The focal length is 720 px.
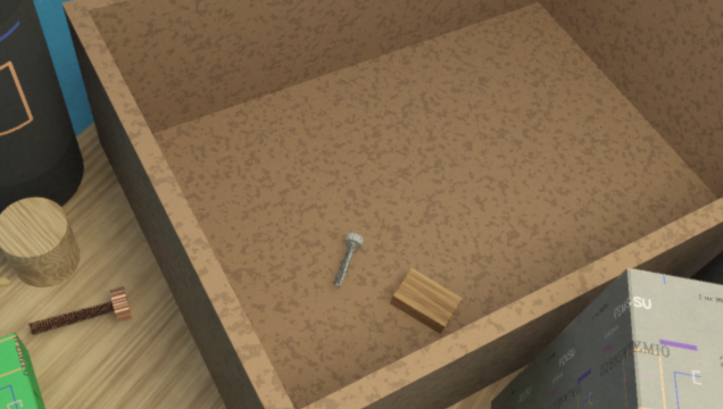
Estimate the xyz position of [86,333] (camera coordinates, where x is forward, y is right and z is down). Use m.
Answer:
(0.402, -0.158, 0.074)

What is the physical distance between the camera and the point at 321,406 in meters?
0.280

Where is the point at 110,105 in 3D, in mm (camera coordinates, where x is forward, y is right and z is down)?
(350, -124, -49)

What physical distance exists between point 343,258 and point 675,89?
0.269 metres

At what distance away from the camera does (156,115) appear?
0.467m

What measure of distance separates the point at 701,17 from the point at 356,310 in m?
0.294

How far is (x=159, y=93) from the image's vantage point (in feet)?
1.485

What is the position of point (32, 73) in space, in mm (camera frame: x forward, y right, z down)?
(357, -167, -67)

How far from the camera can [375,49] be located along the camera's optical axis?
0.539 m

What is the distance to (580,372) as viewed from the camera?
30.0cm

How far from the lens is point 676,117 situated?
0.527 metres

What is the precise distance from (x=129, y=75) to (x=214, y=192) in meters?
0.090

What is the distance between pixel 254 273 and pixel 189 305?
0.239ft

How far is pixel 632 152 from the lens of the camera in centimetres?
53.3

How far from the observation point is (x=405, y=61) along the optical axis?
1.802 feet

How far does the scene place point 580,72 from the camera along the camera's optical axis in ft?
1.870
